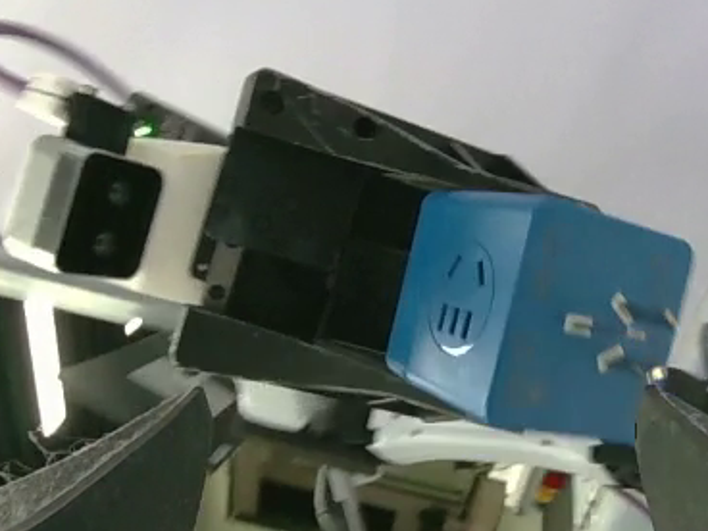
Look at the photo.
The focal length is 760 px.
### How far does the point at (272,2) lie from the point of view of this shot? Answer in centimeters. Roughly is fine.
74cm

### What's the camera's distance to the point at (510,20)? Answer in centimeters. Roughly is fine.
70cm

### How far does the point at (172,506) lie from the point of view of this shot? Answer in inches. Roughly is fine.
5in

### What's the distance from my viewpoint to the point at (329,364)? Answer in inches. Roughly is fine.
10in

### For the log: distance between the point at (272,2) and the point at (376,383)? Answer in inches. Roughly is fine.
23in

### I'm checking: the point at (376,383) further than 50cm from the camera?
no

